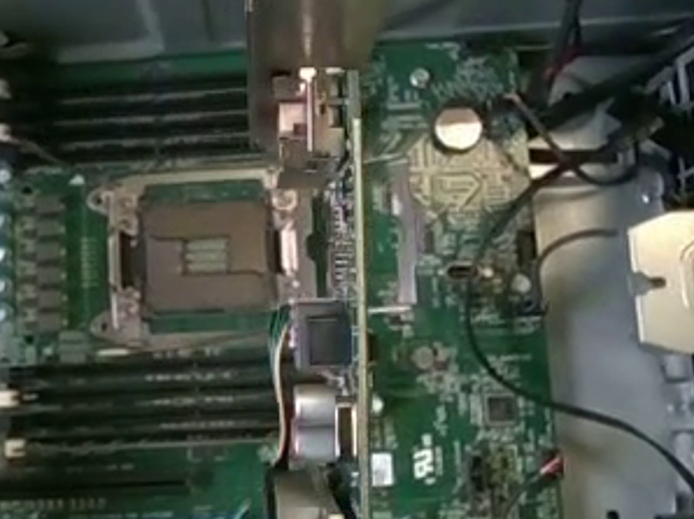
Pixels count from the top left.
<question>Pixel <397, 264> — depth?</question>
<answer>402 mm.</answer>
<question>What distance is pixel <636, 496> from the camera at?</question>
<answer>413 mm.</answer>
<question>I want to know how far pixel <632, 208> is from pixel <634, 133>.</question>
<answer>69 mm.</answer>
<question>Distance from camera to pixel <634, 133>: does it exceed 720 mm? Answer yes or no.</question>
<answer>No.</answer>
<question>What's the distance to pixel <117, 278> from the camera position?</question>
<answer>391 mm.</answer>
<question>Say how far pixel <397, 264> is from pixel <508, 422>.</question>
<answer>81 mm.</answer>
